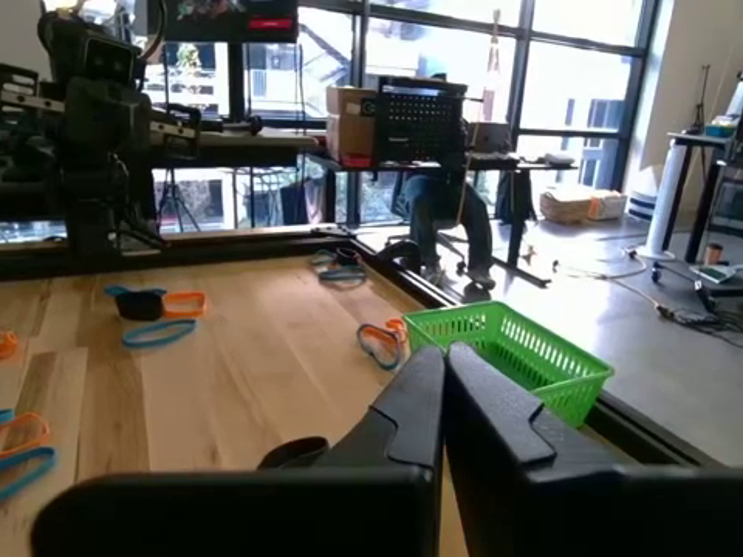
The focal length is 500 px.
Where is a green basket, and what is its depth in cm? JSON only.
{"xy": [550, 365], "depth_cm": 43.6}
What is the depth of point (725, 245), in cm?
369.5
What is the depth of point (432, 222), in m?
2.997
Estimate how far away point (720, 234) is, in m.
3.918
